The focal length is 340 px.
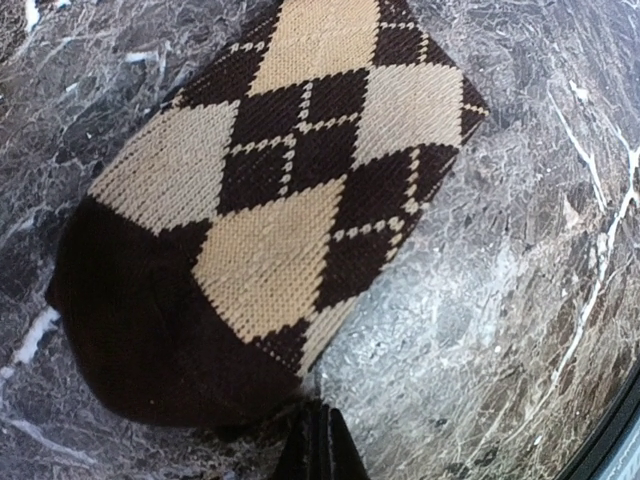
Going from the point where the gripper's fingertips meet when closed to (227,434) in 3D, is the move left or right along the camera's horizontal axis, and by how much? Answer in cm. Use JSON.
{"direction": "left", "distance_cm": 2.7}

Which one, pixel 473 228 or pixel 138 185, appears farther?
pixel 473 228

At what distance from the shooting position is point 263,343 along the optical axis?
0.076 m

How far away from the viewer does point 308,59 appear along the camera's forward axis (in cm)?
9.2

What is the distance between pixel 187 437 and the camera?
8.7 cm

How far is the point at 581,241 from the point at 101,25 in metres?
0.220

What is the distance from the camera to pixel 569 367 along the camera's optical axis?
0.125 meters

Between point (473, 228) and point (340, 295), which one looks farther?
point (473, 228)

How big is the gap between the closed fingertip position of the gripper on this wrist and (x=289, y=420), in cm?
1.0

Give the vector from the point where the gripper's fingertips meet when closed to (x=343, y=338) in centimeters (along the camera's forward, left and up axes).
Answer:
(0.9, -0.7, 2.3)

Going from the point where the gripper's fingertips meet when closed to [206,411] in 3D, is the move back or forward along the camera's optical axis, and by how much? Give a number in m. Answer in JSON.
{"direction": "back", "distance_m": 0.020}

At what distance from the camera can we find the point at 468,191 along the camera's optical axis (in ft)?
0.373

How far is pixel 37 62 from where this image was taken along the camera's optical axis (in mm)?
81

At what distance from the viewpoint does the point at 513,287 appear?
0.117m

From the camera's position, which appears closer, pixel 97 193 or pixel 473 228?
pixel 97 193

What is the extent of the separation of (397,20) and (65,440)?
0.581 ft

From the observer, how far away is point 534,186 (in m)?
0.123

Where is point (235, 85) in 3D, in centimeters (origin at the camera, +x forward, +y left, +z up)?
(8.6, 2.1, 4.3)

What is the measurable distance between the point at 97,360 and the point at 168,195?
4.2 cm

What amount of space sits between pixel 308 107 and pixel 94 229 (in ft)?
0.213

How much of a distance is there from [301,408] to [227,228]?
0.058 m

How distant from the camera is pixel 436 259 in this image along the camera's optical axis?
109 mm

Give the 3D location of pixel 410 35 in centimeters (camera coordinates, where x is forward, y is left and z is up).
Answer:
(9.9, -3.4, 7.0)

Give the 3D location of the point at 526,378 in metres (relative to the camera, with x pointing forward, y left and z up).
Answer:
(0.117, -0.090, -0.058)

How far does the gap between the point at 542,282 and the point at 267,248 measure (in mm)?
115
